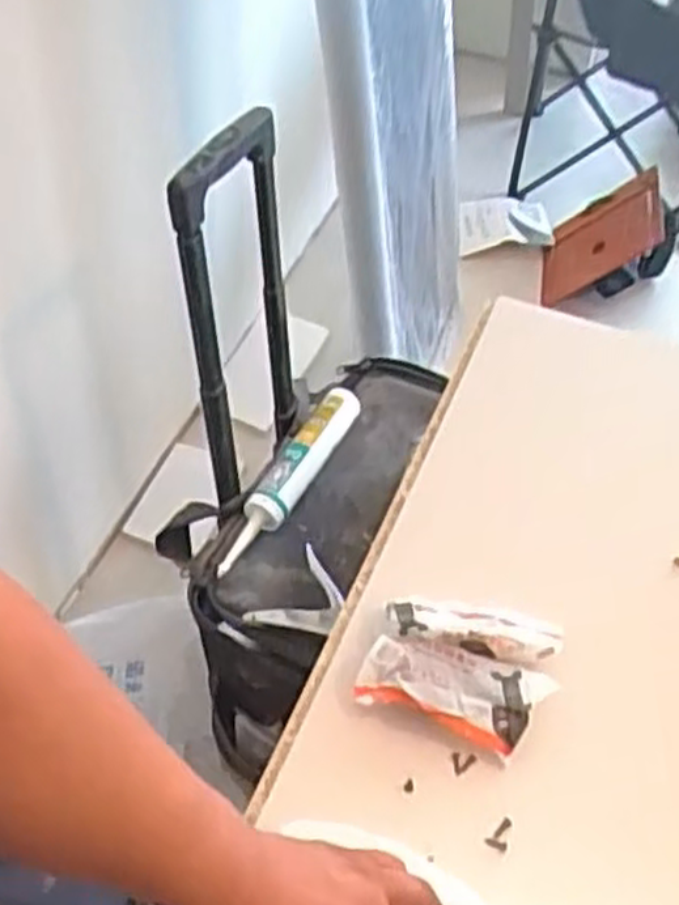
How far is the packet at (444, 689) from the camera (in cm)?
72.4
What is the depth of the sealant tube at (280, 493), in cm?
123.2
